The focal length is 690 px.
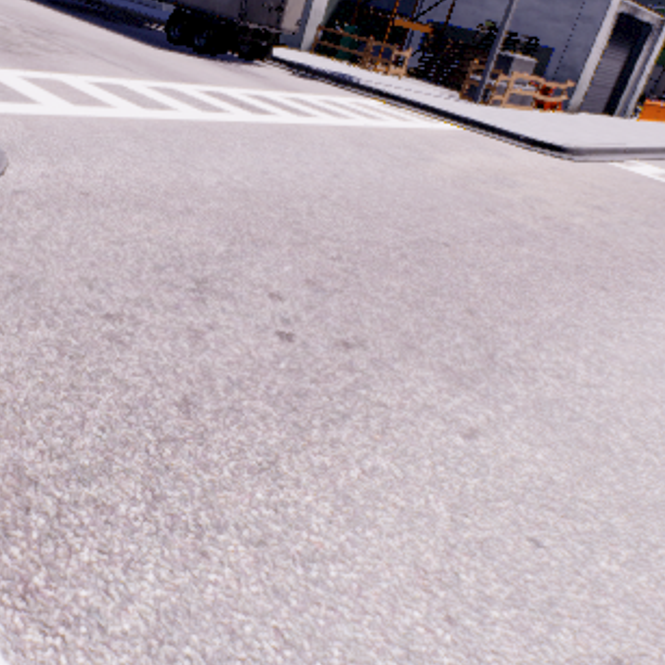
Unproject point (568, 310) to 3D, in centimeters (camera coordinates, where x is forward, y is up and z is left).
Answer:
(766, 28, -229)

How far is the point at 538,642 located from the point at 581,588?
54 centimetres

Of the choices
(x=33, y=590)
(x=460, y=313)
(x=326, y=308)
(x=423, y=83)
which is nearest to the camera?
(x=33, y=590)

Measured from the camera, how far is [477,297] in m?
7.21

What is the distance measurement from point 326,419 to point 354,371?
0.73 metres

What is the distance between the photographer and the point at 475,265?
8.17 m

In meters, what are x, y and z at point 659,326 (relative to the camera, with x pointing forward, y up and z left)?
(8.08, 0.15, -3.27)

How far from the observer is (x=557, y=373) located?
20.1 feet

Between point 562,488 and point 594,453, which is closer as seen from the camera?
point 562,488

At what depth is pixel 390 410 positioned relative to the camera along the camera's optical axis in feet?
15.6

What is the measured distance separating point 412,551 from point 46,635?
1.78 m

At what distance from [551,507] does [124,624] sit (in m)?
2.59

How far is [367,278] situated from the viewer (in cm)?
678

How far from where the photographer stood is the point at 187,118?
11.2m

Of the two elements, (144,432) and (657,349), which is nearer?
(144,432)

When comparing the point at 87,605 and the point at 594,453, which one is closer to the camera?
the point at 87,605

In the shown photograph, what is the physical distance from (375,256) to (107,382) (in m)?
4.05

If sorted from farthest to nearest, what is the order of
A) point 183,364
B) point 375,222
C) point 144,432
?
point 375,222 → point 183,364 → point 144,432

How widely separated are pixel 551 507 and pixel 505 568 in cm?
73

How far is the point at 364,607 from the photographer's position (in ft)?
10.6

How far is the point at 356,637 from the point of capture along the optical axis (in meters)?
3.06

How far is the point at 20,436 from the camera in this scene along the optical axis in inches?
131

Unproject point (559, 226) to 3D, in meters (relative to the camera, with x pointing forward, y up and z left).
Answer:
(11.22, 1.68, -3.30)
